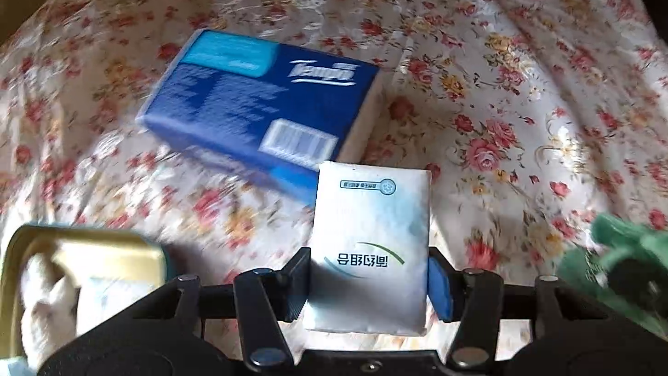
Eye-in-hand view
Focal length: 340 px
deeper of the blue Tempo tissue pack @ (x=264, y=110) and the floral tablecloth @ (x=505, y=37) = floral tablecloth
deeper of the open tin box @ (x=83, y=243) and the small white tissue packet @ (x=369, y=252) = open tin box
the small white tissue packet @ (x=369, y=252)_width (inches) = 1.9
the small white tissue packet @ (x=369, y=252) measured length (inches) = 2.7
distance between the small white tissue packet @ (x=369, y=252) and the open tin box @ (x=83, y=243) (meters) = 0.254
